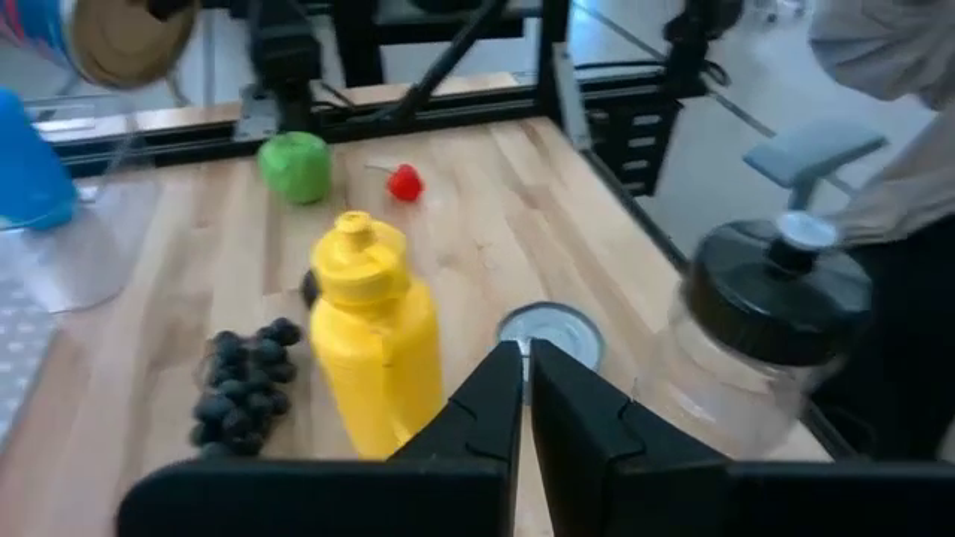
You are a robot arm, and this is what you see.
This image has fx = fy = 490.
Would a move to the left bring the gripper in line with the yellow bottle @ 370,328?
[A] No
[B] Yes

[B]

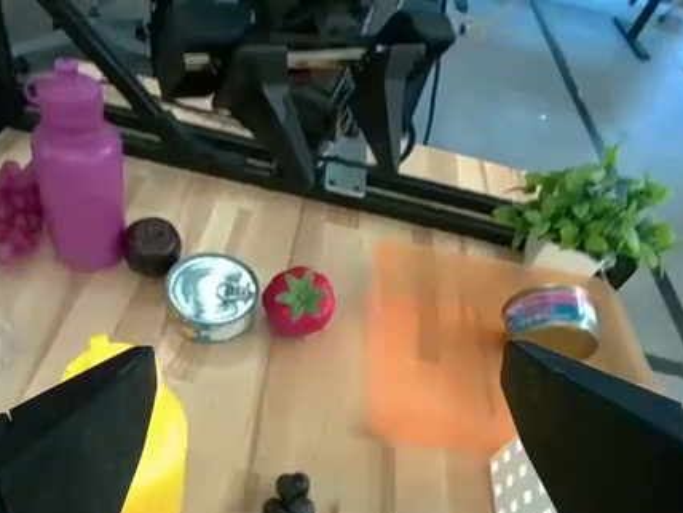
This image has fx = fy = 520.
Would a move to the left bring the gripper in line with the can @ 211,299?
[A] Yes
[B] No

[A]

